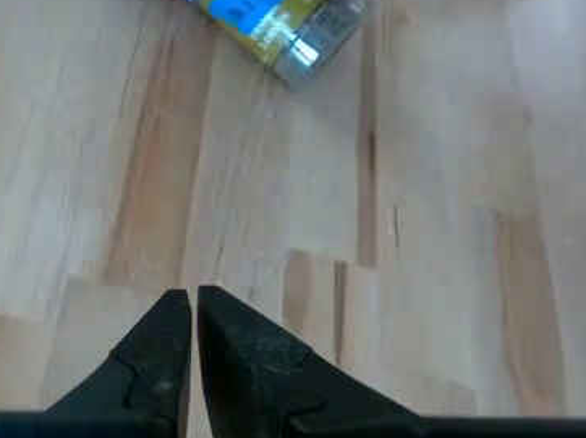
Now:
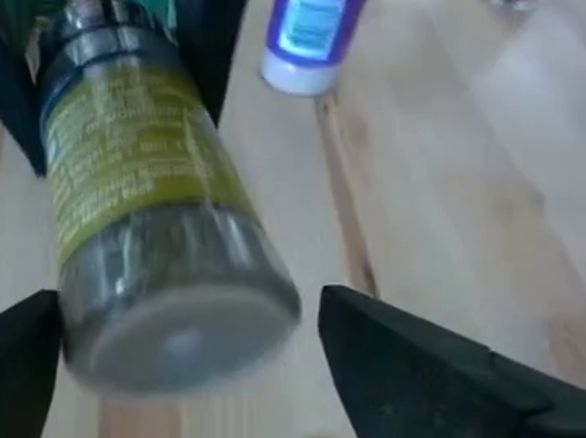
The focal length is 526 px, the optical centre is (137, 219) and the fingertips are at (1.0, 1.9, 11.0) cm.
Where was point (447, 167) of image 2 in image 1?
[463, 75]
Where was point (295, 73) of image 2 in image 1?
out of view
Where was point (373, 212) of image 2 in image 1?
[389, 94]
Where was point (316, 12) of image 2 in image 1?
out of view
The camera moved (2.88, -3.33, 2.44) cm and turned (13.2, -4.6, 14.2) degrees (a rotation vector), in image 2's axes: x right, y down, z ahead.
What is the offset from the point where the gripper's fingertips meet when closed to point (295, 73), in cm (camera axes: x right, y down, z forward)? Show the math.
Same point in image 1: out of view, so can't triangulate
Depth by eye ≈ 28.5 cm
Right of the camera = (x − centre x) × depth ÷ focal length = (295 − 137) × 28.5 ÷ 526 = 8.6 cm
Down from the camera = (y − centre y) × depth ÷ focal length = (73 − 219) × 28.5 ÷ 526 = -7.9 cm
Offset = (right, down, depth) − fingertips = (8.6, -7.9, 28.5) − (1.0, 1.9, 11.0) = (7.6, -9.8, 17.5) cm
Would closing now pinch that exact spot? no
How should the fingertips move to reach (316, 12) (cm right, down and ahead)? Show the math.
Same point in image 1: out of view, so can't triangulate
Depth by eye ≈ 25.5 cm
Right of the camera ≈ 8.7 cm
Down from the camera ≈ -10.2 cm
Offset = (right, down, depth) − fingertips = (8.7, -10.2, 25.5) − (1.0, 1.9, 11.0) = (7.7, -12.1, 14.5) cm
Would closing now pinch that exact spot? no
